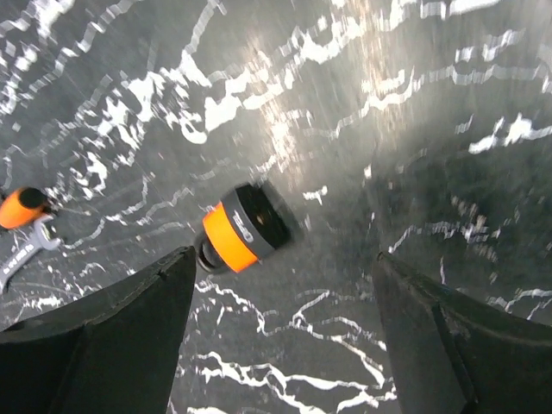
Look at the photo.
Question: What depth does the camera see the surface at (433, 31) at? Report lengths in centimetres.
Answer: 17.5 cm

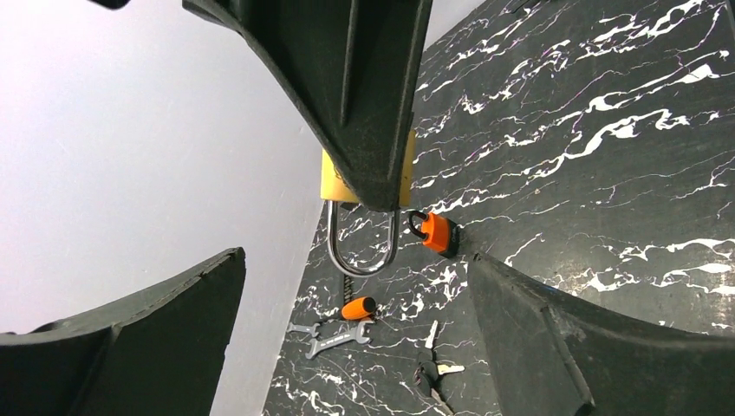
Question: What depth does the camera see the surface at (56, 144) at? Report lengths in centimetres.
Answer: 60.9 cm

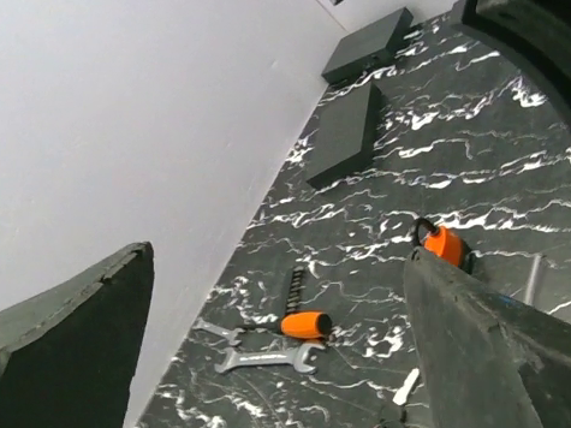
Question: What depth does the camera see the surface at (366, 212) at? Report lengths in centimetres.
Answer: 62.5 cm

